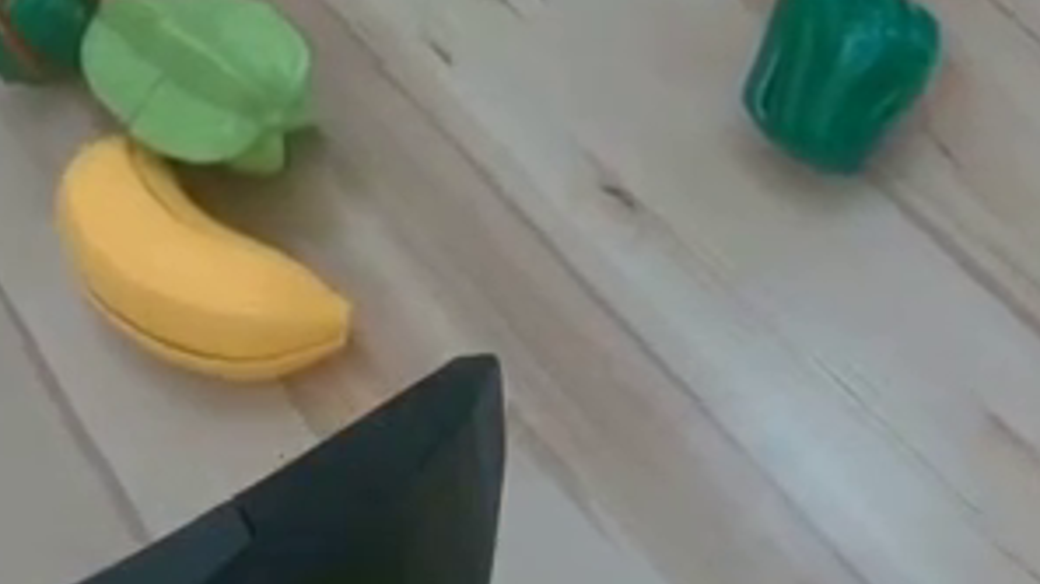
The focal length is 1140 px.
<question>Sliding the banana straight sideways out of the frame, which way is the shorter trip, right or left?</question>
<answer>left</answer>
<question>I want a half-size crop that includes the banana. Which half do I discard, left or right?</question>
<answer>right</answer>
